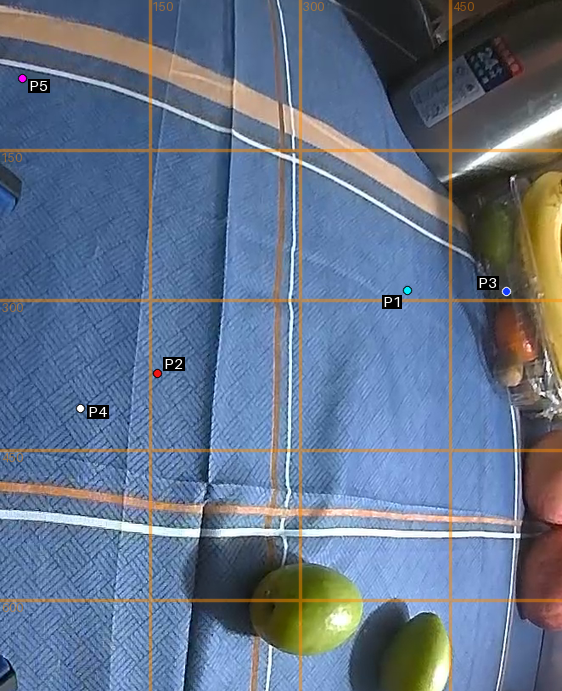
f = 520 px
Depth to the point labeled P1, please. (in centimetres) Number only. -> 31.6
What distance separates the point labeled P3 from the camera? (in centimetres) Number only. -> 36.5
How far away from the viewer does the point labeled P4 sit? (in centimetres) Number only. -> 17.5
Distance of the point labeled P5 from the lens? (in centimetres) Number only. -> 19.4
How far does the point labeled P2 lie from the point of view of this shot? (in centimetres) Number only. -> 19.8
